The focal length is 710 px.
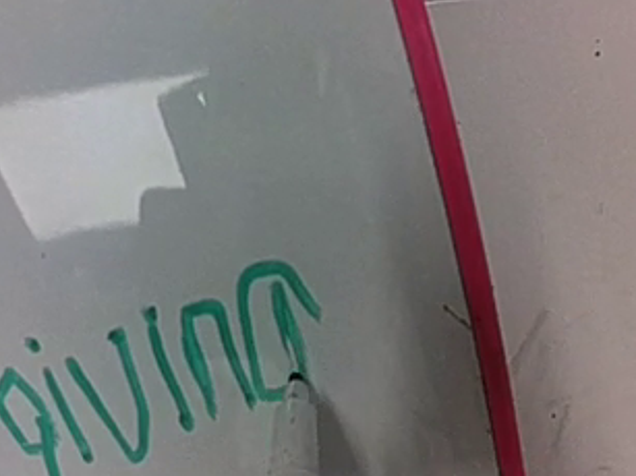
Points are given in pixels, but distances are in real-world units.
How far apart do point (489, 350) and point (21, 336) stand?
0.099m

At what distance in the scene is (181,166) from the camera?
0.443 feet

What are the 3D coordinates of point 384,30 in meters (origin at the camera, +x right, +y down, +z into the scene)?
(0.013, -0.039, 0.129)

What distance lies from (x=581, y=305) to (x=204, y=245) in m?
0.220

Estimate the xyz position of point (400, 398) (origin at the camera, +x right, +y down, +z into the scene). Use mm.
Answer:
(18, 34, 148)

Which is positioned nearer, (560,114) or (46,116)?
(46,116)

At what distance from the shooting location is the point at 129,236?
5.44 inches

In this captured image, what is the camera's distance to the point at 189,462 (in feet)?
0.496

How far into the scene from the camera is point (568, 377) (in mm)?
286

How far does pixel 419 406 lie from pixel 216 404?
43 millimetres

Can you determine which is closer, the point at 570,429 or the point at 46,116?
the point at 46,116

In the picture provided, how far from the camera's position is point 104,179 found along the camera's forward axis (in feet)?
0.444

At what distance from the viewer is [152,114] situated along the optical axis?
0.434 feet

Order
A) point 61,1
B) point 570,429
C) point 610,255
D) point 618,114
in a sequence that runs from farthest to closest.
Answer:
point 618,114, point 610,255, point 570,429, point 61,1

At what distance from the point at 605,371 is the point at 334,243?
0.643ft

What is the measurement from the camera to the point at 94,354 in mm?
145

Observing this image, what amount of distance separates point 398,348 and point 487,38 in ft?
1.100

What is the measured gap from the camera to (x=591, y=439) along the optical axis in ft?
0.878

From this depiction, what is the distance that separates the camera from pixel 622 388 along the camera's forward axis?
0.278 meters

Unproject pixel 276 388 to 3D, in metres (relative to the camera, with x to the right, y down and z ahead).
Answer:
(-0.009, 0.031, 0.147)

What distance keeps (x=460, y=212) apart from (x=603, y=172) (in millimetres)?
245

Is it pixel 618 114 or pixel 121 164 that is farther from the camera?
pixel 618 114

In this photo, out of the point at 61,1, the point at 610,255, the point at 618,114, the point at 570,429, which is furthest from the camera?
the point at 618,114
